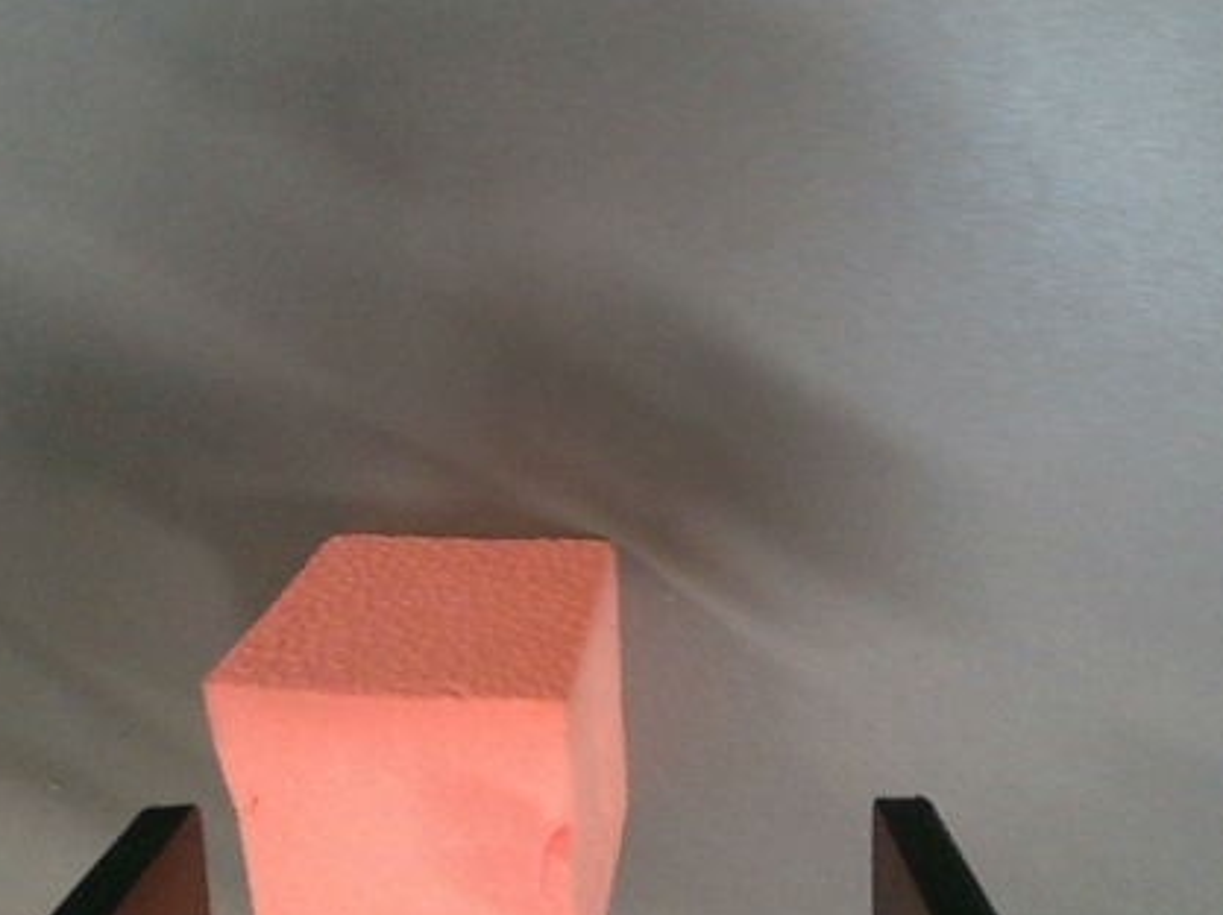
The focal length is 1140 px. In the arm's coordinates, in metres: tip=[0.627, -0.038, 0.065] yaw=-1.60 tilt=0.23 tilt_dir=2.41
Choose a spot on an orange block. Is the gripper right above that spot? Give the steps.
Orange block: at (426, 772)
Spot straight below the gripper: (543, 830)
Offset right in the image ≈ -0.017 m
Offset up in the image ≈ 0.008 m
Image right, in the arm's axes = (cos(yaw), sin(yaw)) = (cos(-1.60), sin(-1.60)) = (-0.029, -1.000)
Image up, in the arm's axes = (-sin(yaw), cos(yaw)) = (1.000, -0.029)
Move = offset right · image right + offset up · image up = -0.017 · (-0.029, -1.000) + 0.008 · (1.000, -0.029) = (0.008, 0.017) m
Goal = tip + move = (0.627, -0.038) + (0.008, 0.017) = (0.635, -0.021) m
Distance to move = √(0.008² + 0.017²) = 0.019 m
Lined up (within 0.02 m)? 0.019 < 0.02, so yes
